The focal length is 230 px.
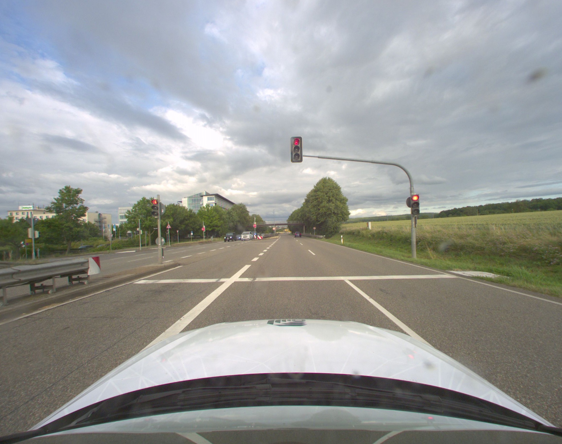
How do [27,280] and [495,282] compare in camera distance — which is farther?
[495,282]

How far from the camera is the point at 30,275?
525 cm

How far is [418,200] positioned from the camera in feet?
40.9

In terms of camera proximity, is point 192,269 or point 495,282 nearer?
point 495,282

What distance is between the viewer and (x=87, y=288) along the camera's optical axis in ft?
21.0

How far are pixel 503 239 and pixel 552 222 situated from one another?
9089 millimetres

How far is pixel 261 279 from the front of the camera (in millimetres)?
7472

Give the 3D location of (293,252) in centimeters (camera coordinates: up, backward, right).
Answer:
(-223, -1723, 92)

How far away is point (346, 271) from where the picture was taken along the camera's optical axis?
28.4 ft

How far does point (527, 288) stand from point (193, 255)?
1678cm

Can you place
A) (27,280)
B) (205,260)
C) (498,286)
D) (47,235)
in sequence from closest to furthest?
(27,280) → (498,286) → (205,260) → (47,235)

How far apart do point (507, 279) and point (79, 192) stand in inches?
2403

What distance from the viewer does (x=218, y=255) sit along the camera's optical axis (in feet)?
53.8

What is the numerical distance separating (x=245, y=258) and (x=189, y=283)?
21.8 ft

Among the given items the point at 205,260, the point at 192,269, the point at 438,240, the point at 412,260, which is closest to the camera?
the point at 192,269

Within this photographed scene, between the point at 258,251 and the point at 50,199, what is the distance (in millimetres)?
49526

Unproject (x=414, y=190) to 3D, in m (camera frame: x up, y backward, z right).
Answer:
(1.68, -12.85, 7.34)

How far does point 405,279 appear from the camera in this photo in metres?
7.07

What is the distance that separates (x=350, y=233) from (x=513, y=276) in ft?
106

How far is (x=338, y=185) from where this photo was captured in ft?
178

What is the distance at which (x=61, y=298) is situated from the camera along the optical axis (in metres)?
5.49

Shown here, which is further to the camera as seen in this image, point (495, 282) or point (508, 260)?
point (508, 260)

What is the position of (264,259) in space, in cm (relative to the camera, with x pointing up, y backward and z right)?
(-210, -1320, -95)
